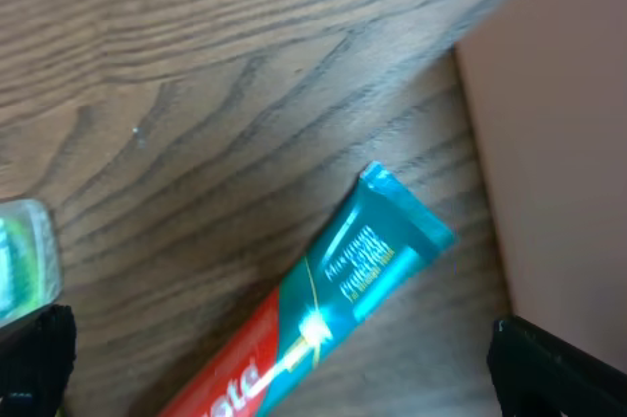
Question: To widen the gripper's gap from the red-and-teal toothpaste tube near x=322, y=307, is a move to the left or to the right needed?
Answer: left

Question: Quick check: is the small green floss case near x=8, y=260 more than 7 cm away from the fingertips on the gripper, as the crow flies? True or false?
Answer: true

